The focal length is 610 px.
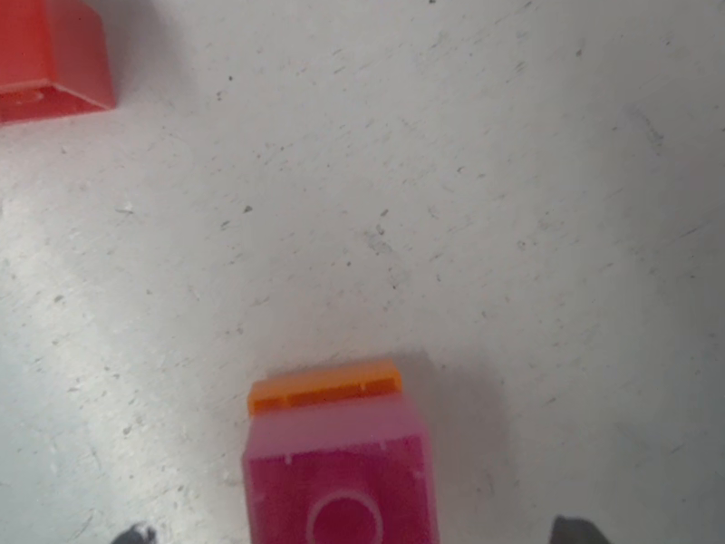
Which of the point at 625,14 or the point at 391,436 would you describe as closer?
the point at 391,436

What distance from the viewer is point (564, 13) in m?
0.135

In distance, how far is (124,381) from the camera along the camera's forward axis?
5.17 inches

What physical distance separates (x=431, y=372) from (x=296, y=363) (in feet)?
0.099

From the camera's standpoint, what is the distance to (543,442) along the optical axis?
0.147m

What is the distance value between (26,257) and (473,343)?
0.327 feet

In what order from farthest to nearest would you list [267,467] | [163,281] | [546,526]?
[546,526], [163,281], [267,467]

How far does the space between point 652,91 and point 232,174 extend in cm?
9.6

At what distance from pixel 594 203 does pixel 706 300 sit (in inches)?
1.33

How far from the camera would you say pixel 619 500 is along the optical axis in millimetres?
151

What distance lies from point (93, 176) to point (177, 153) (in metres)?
0.018

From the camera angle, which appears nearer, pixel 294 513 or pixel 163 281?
pixel 294 513

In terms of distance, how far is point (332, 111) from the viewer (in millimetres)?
130

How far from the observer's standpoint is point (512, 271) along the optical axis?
0.141 meters

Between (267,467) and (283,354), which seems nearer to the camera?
(267,467)

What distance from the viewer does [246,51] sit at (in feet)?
0.413

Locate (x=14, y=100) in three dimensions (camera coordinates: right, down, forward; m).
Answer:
(-0.064, -0.029, 0.103)

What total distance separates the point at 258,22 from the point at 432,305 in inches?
2.74

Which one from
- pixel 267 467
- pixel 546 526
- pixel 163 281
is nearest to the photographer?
pixel 267 467

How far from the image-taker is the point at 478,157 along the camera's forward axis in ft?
0.448

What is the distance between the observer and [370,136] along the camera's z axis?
13.2 centimetres

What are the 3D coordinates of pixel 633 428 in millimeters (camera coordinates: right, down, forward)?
(61, 32, 150)

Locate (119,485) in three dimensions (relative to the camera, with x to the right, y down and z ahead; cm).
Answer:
(-5.4, 4.3, 13.4)
